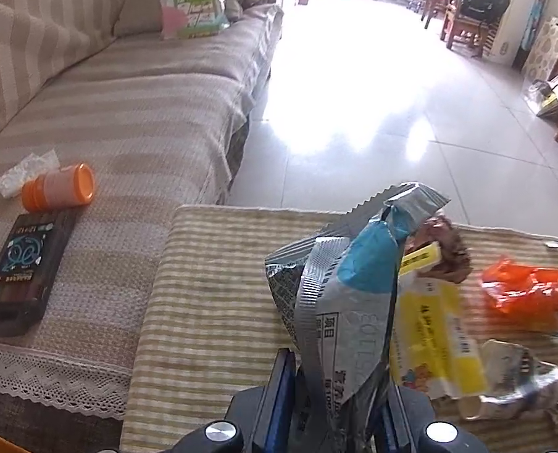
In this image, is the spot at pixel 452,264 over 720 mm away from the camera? Nope.
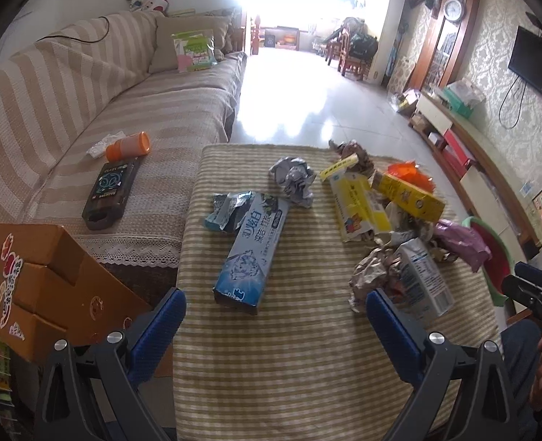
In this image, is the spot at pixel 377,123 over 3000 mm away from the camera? Nope.
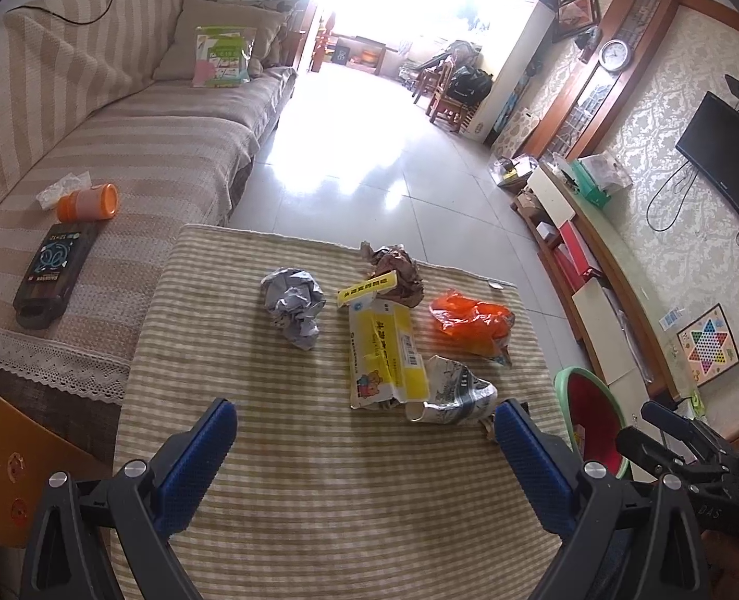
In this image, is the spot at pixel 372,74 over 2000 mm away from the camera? Yep.
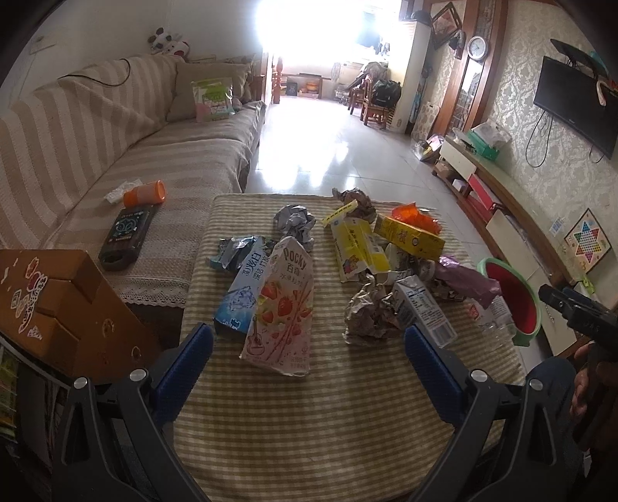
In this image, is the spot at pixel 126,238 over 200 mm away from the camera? Yep.
